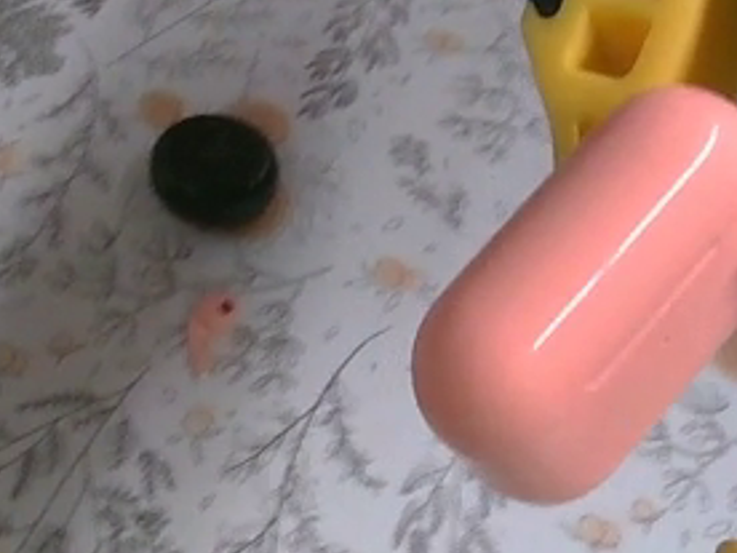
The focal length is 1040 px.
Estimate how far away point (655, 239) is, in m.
0.130
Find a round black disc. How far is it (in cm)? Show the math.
Position in the image: (214, 164)
Endpoints: (150, 172), (279, 172)
Size in the image = 279 - 150 = 129 px
True size ≈ 4.8 cm
Distance = focal length * true size / size in the image = 1040 * 4.8 / 129 = 38.7 cm
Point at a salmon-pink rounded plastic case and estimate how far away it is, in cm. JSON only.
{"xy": [607, 292], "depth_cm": 12.9}
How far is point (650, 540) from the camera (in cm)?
33.7
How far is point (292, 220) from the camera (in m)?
0.402
